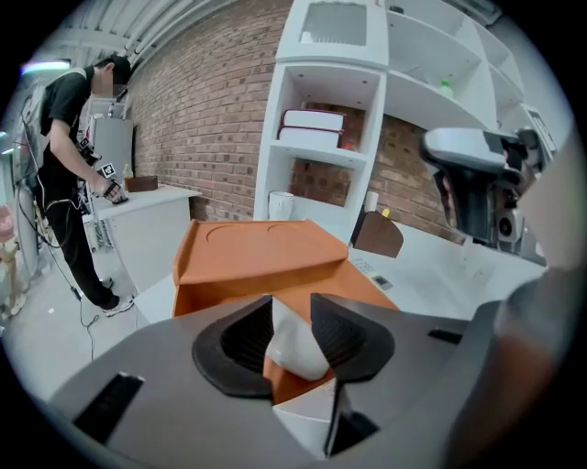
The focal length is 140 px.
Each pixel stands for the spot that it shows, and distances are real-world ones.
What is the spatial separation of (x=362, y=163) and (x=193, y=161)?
1046 mm

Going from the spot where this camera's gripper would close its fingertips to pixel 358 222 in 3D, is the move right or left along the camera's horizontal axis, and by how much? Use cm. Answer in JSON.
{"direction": "right", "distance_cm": 19.6}

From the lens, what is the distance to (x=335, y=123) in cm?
30.7

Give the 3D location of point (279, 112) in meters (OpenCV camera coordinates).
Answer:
(-0.033, -0.327, 0.320)

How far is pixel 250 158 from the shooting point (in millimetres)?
682

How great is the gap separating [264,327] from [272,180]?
1.340ft

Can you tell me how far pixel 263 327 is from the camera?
0.264 feet

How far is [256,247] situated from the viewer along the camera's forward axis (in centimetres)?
19.7

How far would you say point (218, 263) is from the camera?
14.9cm

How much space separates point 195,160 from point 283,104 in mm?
799

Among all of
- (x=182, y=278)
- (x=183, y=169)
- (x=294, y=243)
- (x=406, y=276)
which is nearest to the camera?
(x=182, y=278)

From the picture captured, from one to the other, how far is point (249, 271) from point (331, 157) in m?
0.368

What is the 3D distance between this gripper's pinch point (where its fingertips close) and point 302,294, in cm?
10.4

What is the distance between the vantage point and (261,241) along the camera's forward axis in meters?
0.215

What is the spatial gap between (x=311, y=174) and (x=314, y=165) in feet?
0.147

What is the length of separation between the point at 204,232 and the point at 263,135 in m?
0.303

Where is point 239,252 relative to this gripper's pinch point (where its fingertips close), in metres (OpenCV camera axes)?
(-0.077, -0.021, 0.069)

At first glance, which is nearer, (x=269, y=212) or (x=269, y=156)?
(x=269, y=156)

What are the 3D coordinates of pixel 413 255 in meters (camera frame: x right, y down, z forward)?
(0.469, 0.102, 0.425)

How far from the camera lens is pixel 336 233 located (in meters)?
0.477

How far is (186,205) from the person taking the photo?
2.468 ft

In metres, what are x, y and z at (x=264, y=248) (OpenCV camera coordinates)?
(-0.039, 0.030, 0.199)

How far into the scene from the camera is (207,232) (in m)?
0.206

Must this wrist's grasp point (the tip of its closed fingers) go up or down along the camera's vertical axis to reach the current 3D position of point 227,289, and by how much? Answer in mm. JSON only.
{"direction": "down", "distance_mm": 26}

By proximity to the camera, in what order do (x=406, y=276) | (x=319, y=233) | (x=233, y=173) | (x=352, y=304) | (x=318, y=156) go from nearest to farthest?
(x=352, y=304) < (x=319, y=233) < (x=406, y=276) < (x=318, y=156) < (x=233, y=173)

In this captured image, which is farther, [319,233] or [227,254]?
[319,233]

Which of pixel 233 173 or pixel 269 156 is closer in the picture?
pixel 269 156
